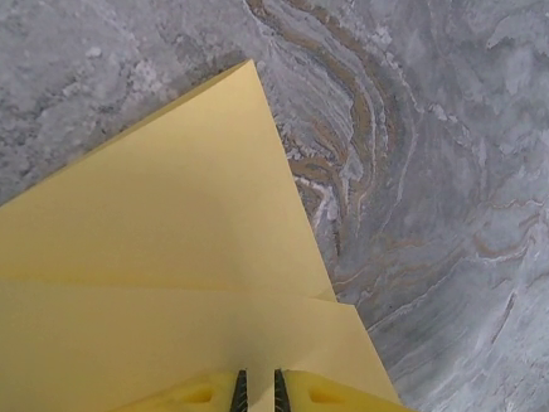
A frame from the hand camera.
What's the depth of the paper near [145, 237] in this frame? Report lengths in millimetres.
75
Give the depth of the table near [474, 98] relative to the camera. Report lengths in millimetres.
153
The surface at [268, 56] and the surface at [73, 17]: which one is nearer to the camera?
surface at [73, 17]
